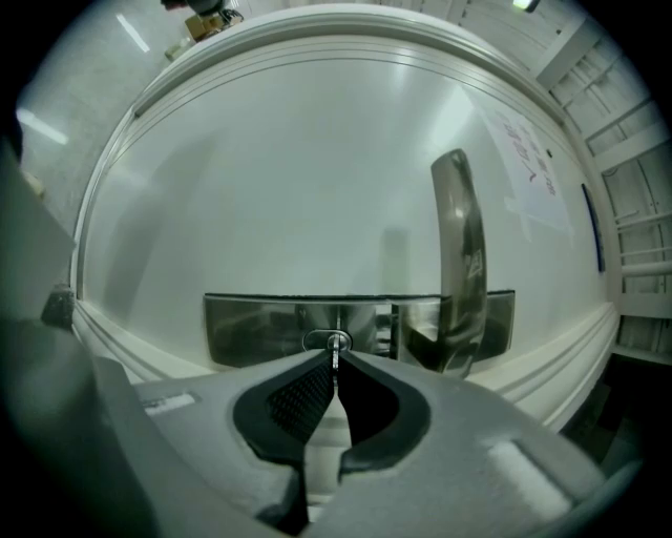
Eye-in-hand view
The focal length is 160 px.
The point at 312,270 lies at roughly 13.2 centimetres from the camera.
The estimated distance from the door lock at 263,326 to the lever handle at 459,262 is 14.8 centimetres.
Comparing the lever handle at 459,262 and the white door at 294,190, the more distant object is the white door.
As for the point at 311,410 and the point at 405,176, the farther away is the point at 405,176.
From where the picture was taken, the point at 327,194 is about 13.7 centimetres away.
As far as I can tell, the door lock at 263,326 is 12.5 centimetres from the camera.
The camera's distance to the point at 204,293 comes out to 13.6 centimetres.
